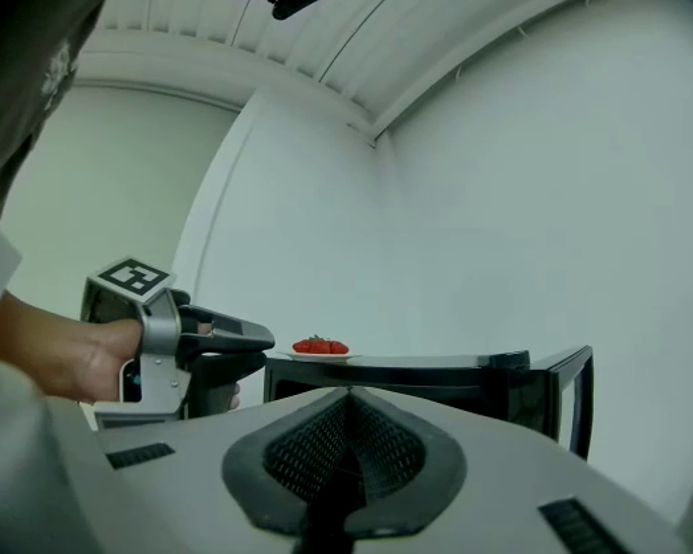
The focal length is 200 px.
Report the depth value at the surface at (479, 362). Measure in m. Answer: 0.189 m
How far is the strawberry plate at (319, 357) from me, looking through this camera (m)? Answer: 0.287 m
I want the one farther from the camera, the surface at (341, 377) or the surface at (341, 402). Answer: the surface at (341, 377)
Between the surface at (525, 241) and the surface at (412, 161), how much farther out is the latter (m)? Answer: 0.575 m
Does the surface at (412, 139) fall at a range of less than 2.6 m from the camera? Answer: yes
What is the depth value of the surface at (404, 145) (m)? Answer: 1.294 m
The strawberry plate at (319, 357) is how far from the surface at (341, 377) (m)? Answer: 0.049 m
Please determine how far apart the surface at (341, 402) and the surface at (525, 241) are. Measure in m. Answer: 0.918 m
